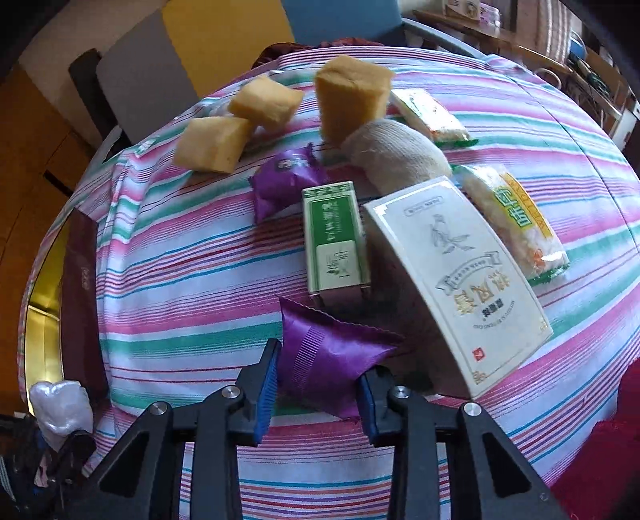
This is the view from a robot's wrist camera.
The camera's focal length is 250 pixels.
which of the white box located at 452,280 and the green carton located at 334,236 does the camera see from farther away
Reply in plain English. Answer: The green carton is further.
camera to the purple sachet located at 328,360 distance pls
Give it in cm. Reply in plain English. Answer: Looks like 9.2 cm.
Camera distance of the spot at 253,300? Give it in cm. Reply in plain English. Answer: Looks like 15.5 cm.
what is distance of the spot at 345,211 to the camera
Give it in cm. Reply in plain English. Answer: It's 13.0 cm away.
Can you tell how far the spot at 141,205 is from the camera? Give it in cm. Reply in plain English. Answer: It's 23.1 cm away.
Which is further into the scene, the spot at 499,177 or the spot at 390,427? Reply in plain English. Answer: It's the spot at 499,177.
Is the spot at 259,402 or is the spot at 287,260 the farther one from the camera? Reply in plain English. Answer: Probably the spot at 287,260.
